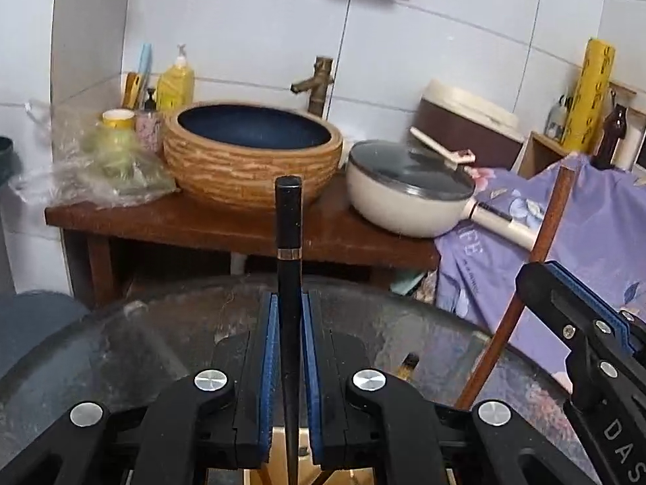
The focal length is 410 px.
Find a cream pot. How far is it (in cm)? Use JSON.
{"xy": [408, 189], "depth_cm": 73.4}
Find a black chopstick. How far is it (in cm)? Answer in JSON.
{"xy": [289, 229], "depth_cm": 10.4}
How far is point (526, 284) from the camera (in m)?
0.14
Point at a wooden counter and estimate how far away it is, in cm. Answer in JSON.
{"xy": [226, 226], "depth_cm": 74.3}
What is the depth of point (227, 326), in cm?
51.9
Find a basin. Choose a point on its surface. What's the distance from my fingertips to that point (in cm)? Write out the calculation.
Where the fingertips would meet: at (291, 303), depth ≈ 13.1 cm
Basin: at (251, 156), depth ≈ 70.2 cm
Ahead = object depth − fingertip depth = 70.2 − 13.1 = 57.1 cm
Right of the fingertips ≈ -7.1 cm
Down from the fingertips ≈ -10.6 cm
Total distance = √(ahead² + right² + down²) = √(57.1² + (-7.1)² + (-10.6)²) = 58.5 cm
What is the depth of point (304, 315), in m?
0.11
